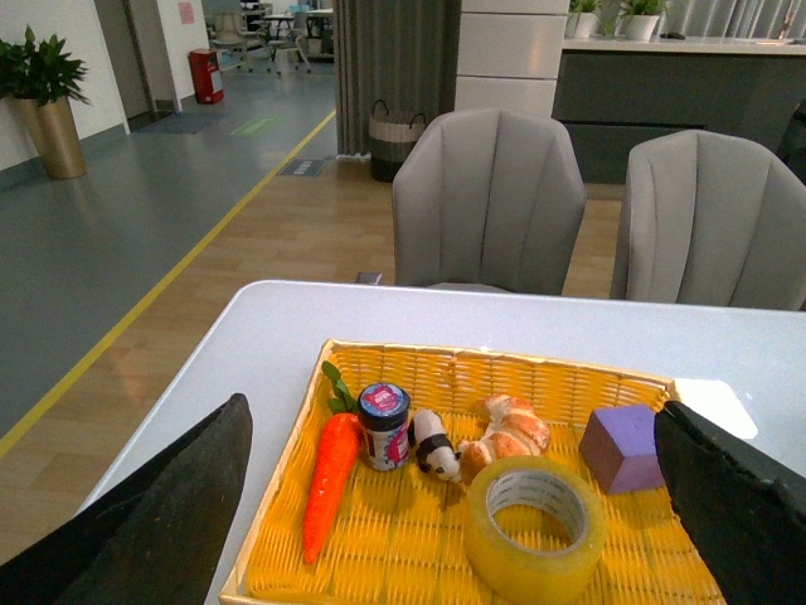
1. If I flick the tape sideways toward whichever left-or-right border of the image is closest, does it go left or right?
Right.
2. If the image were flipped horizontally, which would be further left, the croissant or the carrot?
The croissant.
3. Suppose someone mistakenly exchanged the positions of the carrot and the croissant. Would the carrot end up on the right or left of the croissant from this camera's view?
Right.
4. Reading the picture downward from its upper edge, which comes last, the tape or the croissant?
The tape.
